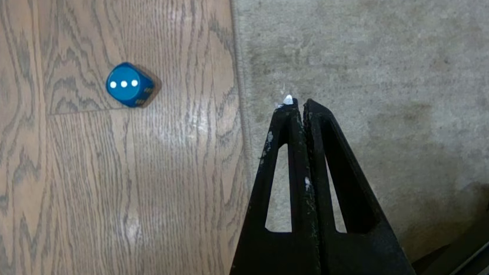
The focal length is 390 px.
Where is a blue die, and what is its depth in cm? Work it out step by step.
Location: (130, 86)
Edge pixels: (110, 72), (147, 99)
Size in the image = sqrt((147 - 110)**2 + (99 - 72)**2) = 46 px
Physical size ~ 5.9 cm
Depth = focal length * physical size / size in the image = 390 * 5.9 / 46 = 50.0 cm
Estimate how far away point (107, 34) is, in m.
0.568
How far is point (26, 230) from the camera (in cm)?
57.5
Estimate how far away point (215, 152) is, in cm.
56.8
